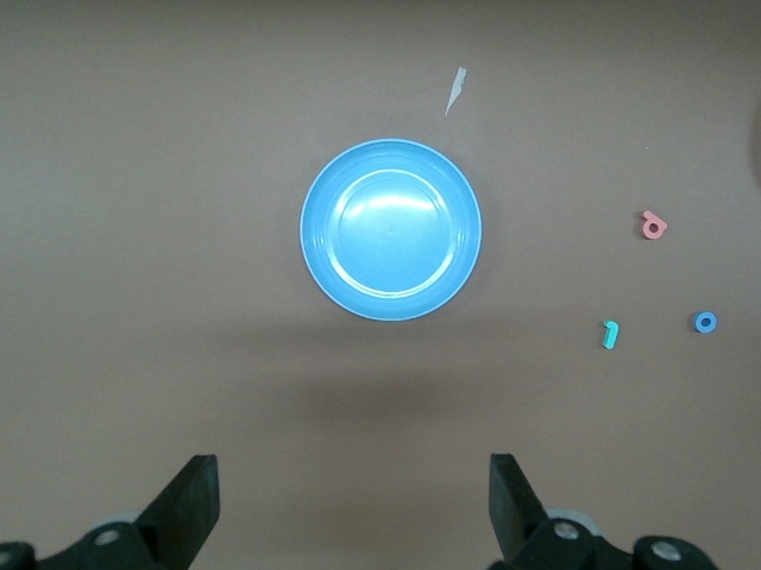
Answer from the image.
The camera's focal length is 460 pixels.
Question: Going 90 centimeters along the direction the fingers point: short of the blue plate at [389, 214] still? Return a boolean.
Answer: False

Question: Quick one: lateral offset from the jaws to the blue plate at [389, 214]? (in centimeters)
Answer: 1.5 centimeters right

Question: Up or down from the gripper's aim in the wrist cam: how far to the blue plate at [389, 214]? (in centimeters)
Answer: 11.6 centimeters up

